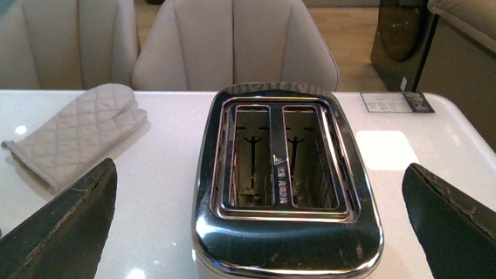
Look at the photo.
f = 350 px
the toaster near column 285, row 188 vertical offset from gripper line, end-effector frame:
5.8 inches down.
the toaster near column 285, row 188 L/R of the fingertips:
Right.
